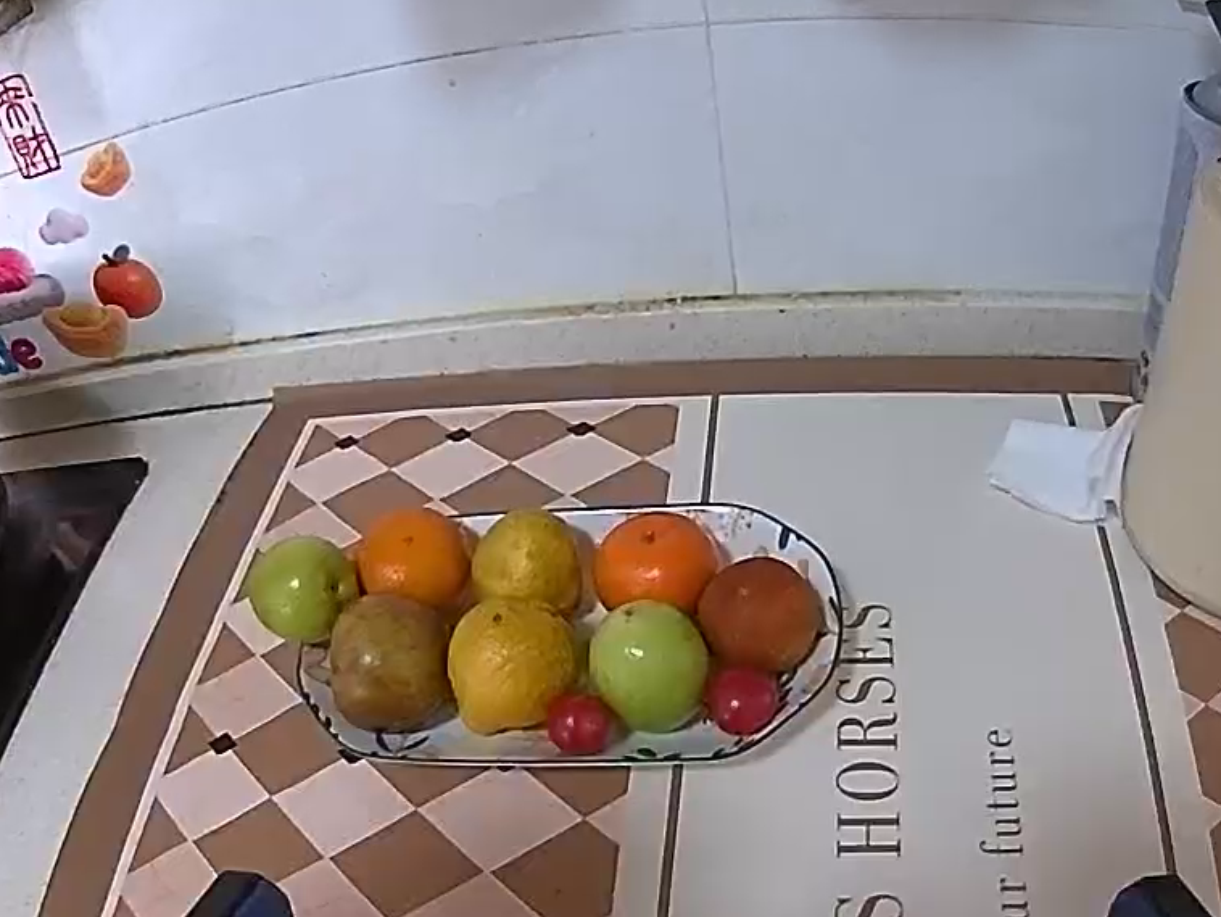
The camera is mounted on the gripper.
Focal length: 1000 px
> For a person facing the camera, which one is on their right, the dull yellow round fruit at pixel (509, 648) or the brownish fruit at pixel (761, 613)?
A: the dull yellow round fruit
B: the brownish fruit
A
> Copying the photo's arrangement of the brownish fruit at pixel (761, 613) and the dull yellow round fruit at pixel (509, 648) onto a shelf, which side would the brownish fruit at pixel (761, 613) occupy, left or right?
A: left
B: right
B
